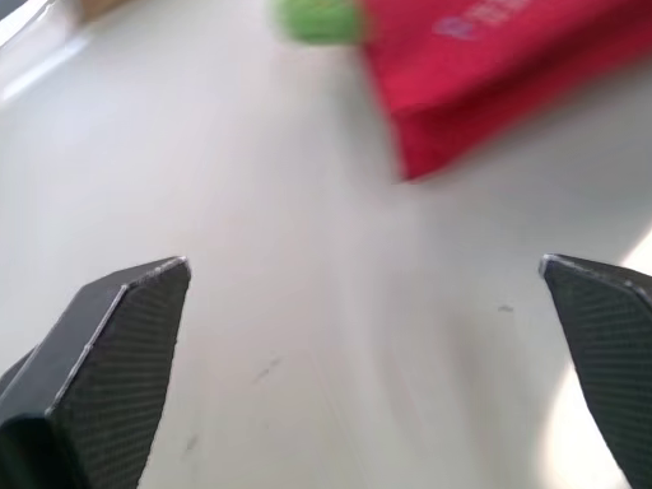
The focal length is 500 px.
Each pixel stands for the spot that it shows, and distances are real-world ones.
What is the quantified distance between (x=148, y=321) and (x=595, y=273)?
2.92 inches

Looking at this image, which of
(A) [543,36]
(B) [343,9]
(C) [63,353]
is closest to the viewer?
(C) [63,353]

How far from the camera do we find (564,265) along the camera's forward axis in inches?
3.78

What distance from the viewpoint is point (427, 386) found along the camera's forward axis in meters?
0.145

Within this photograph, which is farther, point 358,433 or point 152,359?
point 358,433

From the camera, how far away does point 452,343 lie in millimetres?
147

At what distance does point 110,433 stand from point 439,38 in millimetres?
148

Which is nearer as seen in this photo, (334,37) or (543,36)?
(543,36)

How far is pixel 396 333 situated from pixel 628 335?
0.086 meters

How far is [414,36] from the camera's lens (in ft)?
0.557

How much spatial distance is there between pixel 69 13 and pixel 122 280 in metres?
0.549

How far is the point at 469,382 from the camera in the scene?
140mm

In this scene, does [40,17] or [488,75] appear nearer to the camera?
[488,75]

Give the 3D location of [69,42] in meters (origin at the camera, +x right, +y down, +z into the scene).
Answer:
(-0.273, -0.215, 0.521)

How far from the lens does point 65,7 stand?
501 mm

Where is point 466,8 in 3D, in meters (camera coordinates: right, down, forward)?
(0.042, -0.071, 0.150)

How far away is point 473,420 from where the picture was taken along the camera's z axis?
0.135 meters

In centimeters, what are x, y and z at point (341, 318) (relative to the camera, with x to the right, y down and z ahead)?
(0.5, 2.5, 16.8)

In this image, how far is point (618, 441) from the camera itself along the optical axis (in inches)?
3.08

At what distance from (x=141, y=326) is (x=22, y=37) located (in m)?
0.713

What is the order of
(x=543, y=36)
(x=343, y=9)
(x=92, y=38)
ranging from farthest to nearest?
(x=92, y=38), (x=343, y=9), (x=543, y=36)

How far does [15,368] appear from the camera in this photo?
62 millimetres
